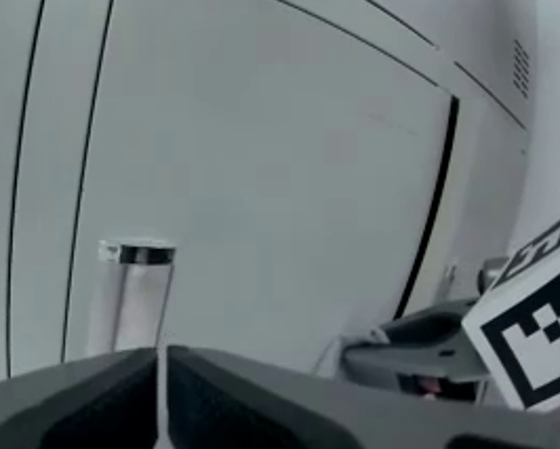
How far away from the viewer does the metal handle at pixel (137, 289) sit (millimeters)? About 156 mm.
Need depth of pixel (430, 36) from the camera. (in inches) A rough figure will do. Looks like 10 in.
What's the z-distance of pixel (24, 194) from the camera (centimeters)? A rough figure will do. Estimated at 11 cm.
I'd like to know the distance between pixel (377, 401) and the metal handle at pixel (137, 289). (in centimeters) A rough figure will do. 12 cm
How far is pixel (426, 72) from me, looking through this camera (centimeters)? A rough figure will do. 25 cm, roughly.
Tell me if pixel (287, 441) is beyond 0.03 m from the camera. yes
